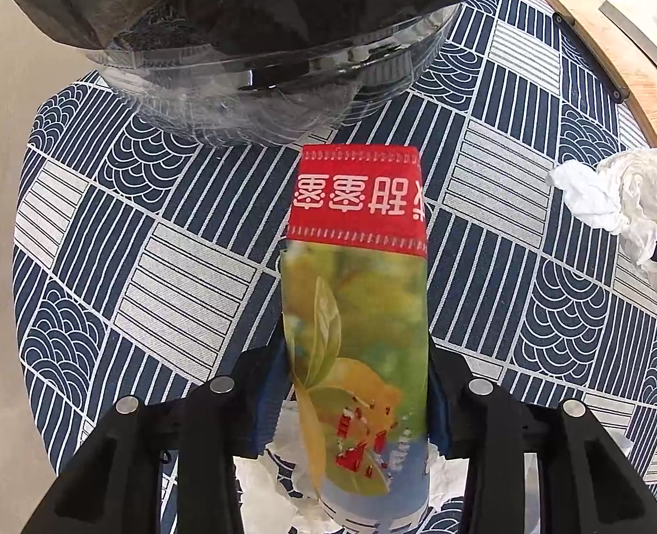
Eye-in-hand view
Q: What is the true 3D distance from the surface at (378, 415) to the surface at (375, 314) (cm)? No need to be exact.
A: 3 centimeters
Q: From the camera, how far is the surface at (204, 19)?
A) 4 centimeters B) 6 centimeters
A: B) 6 centimeters
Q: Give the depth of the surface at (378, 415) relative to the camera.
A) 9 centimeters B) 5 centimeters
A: A) 9 centimeters
